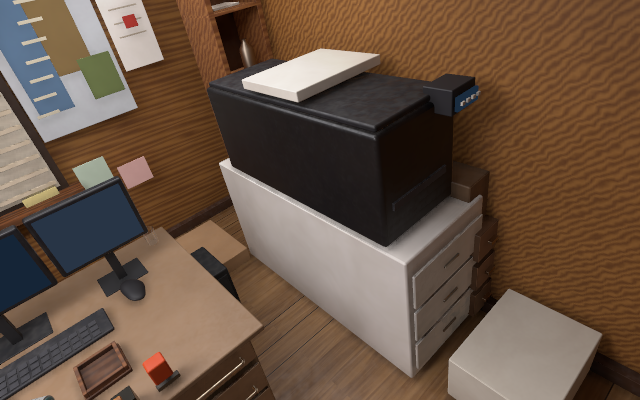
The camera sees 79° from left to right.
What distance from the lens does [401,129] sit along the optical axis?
1501 millimetres

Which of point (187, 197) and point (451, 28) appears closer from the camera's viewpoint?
point (451, 28)

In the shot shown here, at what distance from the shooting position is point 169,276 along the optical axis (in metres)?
2.000

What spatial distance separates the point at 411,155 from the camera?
1.605 metres

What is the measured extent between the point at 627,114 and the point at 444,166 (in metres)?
0.680

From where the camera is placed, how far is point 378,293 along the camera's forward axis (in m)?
1.922

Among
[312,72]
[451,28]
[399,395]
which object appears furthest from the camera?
[399,395]

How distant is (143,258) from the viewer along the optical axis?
2.161 metres

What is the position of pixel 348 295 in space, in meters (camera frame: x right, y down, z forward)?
(0.160, 0.536, 2.190)

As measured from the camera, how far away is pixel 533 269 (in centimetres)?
202.7

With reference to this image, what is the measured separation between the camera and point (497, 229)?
207.5 cm

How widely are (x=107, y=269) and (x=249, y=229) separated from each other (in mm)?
1021

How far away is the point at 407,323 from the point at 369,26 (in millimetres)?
1522

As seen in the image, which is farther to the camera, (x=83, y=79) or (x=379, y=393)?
(x=83, y=79)

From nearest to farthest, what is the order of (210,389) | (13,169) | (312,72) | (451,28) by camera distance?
1. (210,389)
2. (451,28)
3. (312,72)
4. (13,169)

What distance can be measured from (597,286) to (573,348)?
30.7 cm

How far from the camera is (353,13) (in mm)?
2091

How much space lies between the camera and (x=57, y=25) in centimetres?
251.9

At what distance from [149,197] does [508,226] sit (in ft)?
9.309

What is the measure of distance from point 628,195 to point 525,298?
0.772 metres

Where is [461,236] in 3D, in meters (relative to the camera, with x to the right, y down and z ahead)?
(0.677, 0.175, 1.866)

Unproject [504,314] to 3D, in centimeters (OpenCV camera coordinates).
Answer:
(94.7, 58.8, 200.1)
